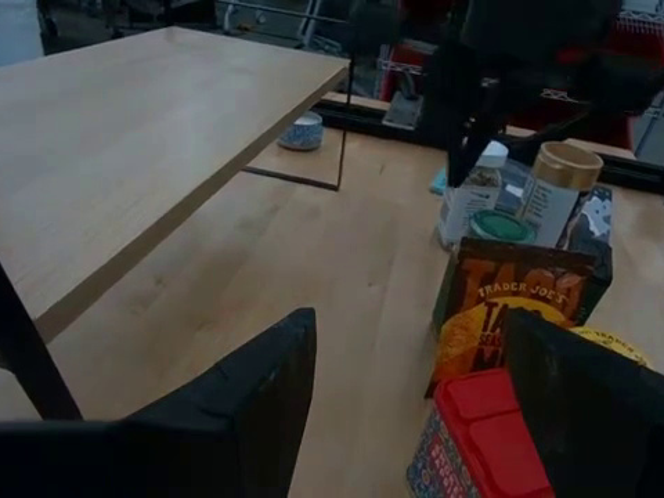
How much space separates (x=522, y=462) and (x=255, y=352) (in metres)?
0.15

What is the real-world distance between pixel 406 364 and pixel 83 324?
23.4cm

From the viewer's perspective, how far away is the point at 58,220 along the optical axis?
0.18 m

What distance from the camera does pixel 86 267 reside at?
0.16 metres

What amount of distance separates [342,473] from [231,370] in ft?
0.70

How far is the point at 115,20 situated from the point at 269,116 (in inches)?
151.69

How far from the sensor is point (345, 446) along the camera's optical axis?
271 mm

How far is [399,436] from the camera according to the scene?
0.912ft

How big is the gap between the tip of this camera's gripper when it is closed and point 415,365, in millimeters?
232

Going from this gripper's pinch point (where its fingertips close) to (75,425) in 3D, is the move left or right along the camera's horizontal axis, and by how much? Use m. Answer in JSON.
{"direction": "left", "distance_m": 0.040}

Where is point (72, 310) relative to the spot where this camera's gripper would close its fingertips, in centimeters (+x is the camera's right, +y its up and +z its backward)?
(-10.4, 0.0, -4.6)

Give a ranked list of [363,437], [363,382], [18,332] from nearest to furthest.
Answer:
[18,332] < [363,437] < [363,382]

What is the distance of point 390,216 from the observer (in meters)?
0.50

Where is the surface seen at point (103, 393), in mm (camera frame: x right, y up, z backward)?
(-142, -90, -289)

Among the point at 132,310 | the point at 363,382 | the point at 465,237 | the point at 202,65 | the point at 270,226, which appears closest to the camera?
the point at 465,237

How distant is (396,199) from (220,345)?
28.7 cm

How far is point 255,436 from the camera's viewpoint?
67 millimetres

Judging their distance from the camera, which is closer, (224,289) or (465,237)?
(465,237)

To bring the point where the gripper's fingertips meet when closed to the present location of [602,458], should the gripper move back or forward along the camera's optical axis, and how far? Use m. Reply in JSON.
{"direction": "back", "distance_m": 0.042}

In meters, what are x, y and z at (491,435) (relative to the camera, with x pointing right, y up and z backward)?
(0.071, -0.083, -0.192)

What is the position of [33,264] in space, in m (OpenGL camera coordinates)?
(-0.102, -0.005, -0.162)

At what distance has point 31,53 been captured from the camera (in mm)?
2271

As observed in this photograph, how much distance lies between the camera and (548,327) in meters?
0.09

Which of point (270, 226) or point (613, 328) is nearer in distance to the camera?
point (613, 328)

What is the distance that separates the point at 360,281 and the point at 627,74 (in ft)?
0.82

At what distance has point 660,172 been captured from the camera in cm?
63.8

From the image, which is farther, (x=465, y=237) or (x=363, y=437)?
(x=363, y=437)
